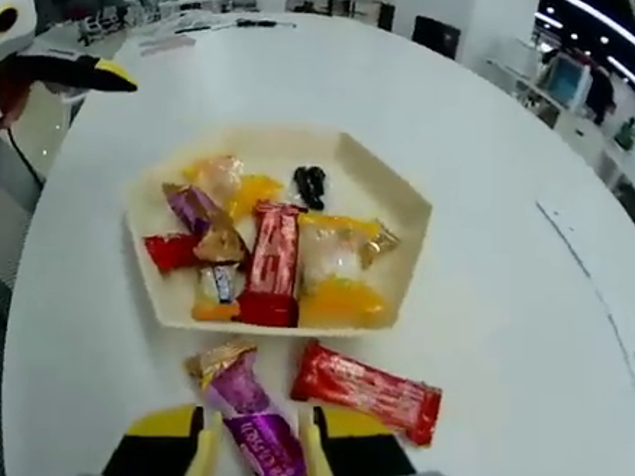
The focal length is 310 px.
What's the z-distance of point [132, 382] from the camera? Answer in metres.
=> 0.131 m
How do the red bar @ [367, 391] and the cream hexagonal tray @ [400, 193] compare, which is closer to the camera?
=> the red bar
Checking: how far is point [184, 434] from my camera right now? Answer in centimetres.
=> 6.9 cm
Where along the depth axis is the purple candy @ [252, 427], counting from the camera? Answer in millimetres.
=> 112 mm
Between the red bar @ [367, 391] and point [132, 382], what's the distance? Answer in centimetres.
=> 12.8 cm
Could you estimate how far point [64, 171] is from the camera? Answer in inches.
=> 9.6 in
